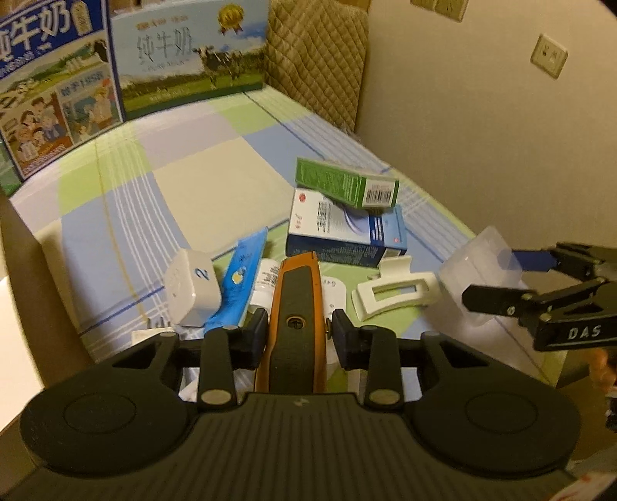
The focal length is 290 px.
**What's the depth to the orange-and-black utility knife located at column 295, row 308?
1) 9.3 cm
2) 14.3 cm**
2

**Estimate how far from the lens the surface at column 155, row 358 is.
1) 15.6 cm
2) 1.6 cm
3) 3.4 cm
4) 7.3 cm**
4

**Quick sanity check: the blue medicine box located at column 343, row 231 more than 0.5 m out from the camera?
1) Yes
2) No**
2

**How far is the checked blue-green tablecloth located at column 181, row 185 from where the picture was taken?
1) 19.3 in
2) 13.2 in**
2

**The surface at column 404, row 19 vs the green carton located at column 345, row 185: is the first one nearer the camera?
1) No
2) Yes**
1

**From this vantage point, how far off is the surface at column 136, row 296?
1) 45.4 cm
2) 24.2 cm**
2

